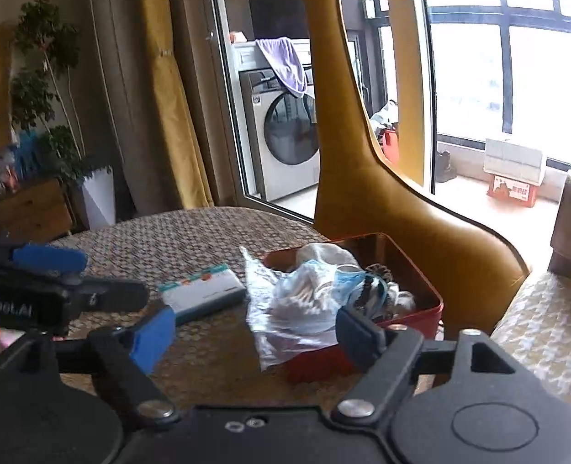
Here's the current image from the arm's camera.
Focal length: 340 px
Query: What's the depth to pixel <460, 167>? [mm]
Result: Around 2217 mm.
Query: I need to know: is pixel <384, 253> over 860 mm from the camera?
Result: No.
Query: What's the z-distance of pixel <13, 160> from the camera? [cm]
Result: Around 146.4 cm.
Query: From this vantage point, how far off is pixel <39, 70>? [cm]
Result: Around 135.3 cm.
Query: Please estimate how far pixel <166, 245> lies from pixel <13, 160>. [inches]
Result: Around 63.7 in.
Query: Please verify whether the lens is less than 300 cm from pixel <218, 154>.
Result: Yes.
